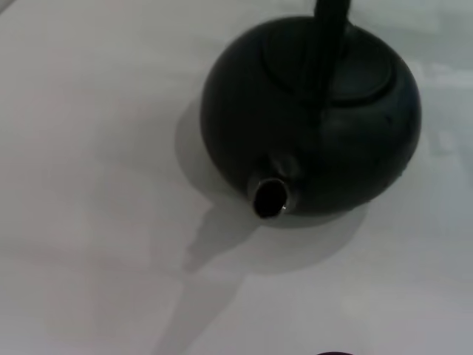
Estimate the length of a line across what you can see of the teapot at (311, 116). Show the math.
Actual span ≈ 12.5 cm
Opposite edges: (241, 36), (379, 194)
Span in pixels = sqrt((379 - 241)^2 + (194 - 36)^2) = 210 px
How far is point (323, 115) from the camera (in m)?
0.237
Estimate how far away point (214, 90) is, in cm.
26.3
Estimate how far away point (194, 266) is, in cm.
26.5
